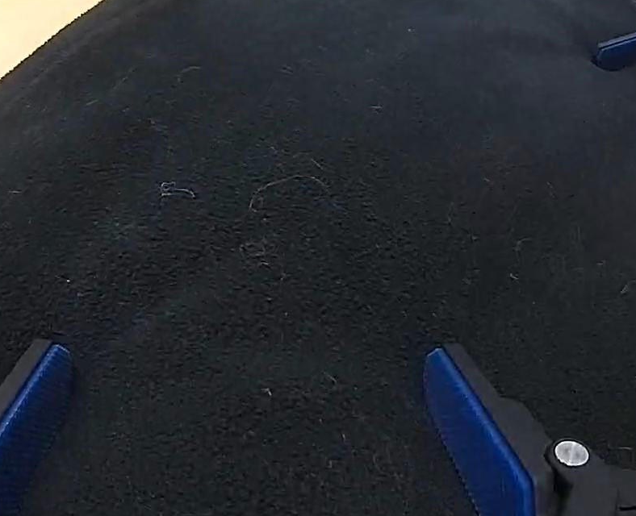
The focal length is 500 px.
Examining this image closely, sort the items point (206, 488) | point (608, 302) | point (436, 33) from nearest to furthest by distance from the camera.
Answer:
point (206, 488) → point (608, 302) → point (436, 33)

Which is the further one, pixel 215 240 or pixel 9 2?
pixel 9 2

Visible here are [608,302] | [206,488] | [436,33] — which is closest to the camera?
[206,488]

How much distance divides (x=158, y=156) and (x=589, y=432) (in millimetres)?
152

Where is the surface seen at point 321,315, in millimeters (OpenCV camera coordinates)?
(1, 15, 133)

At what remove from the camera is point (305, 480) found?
4.21 inches

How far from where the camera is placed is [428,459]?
11.2 cm

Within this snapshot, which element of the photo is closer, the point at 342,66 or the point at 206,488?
the point at 206,488

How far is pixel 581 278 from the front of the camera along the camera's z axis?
0.149m

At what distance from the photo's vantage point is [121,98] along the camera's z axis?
15.6 cm

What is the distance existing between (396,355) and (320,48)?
0.120 meters

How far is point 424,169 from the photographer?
0.160m

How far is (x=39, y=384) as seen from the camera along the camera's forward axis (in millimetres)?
93

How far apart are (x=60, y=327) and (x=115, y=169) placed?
0.053 m

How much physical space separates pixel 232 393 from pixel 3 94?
142mm

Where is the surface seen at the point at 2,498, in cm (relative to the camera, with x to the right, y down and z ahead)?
(-5.3, 4.4, 6.8)

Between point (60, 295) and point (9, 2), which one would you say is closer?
point (60, 295)

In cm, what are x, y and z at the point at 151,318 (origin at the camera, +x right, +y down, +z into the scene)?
(-4.3, 1.6, 12.5)

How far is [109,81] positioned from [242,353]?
109 millimetres

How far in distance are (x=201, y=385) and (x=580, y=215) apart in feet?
0.454

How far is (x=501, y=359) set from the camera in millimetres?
132

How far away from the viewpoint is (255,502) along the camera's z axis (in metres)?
0.102

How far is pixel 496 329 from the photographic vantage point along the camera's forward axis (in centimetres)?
13.7
